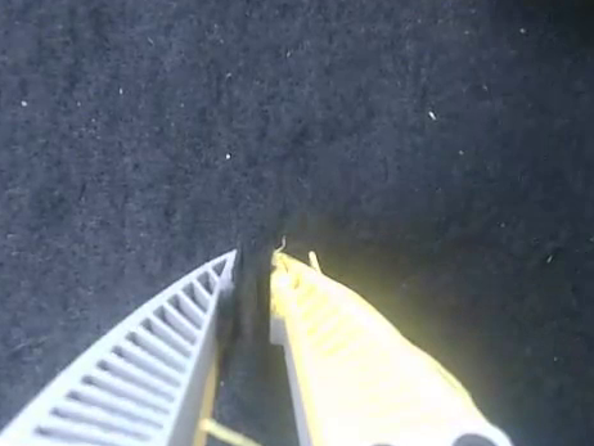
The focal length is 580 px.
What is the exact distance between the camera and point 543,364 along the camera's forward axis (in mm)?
141

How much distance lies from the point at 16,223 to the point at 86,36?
0.053m

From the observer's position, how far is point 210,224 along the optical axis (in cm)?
15.2

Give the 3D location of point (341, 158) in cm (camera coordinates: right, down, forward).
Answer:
(1.1, -1.7, 15.0)

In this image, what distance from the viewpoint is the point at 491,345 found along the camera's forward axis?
13.9cm

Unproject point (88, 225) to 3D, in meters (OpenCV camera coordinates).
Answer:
(-0.054, 0.001, 0.153)

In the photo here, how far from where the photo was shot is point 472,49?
0.487ft

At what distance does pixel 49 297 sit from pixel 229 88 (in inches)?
2.80

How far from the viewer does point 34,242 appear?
15.4 cm

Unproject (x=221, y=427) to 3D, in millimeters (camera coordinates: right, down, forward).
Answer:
(-18, 50, 148)

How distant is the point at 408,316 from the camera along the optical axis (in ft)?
0.459

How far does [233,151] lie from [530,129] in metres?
0.076

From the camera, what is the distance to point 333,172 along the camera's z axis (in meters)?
0.150

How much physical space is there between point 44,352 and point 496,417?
0.112 m

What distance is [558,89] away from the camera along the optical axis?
147mm

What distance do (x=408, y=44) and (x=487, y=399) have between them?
3.51 inches

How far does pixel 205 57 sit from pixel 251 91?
0.016 metres

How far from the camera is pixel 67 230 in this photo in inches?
6.05
